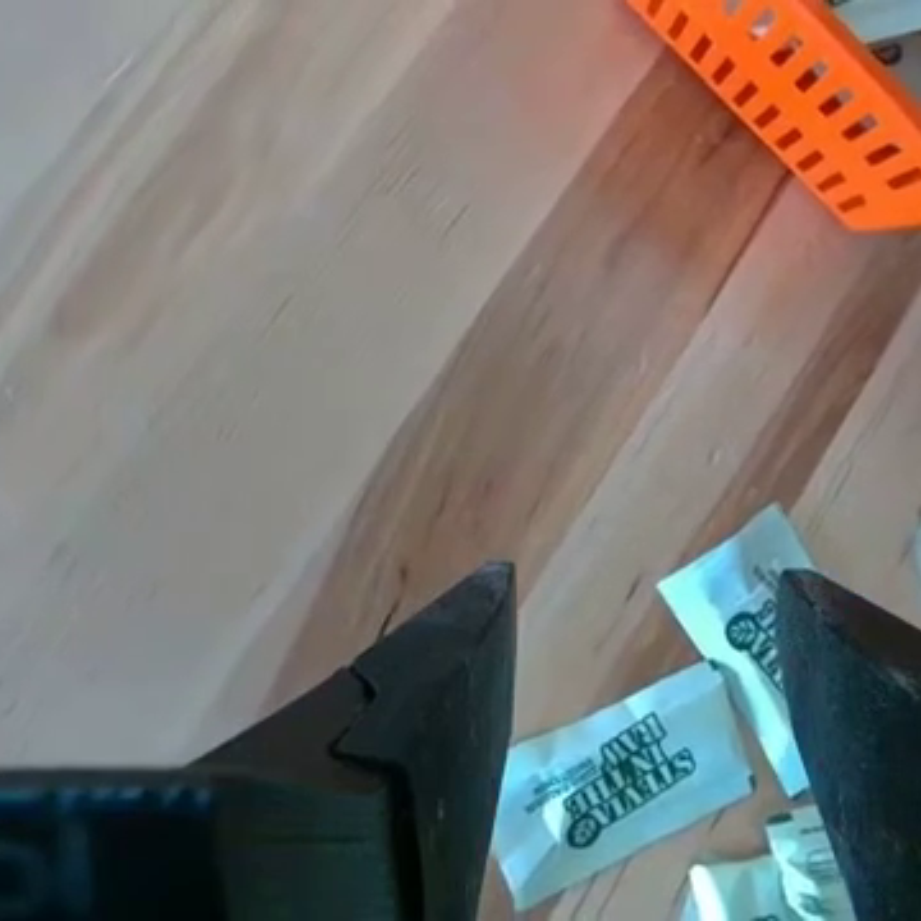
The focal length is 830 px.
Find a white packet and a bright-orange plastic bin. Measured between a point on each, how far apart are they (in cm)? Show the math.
White packet: at (633, 771), depth: about 18.9 cm
Bright-orange plastic bin: at (899, 167), depth: about 16.5 cm
Gap across the image: about 13.9 cm
Depth gap = 18.9 - 16.5 = 2.4 cm
Distance = sqrt(gap across the image^2 + depth gap^2) = sqrt(13.9^2 + 2.4^2) = 14.1 cm
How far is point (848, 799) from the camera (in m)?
0.085
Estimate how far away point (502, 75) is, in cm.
19.0
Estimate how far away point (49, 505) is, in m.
0.165
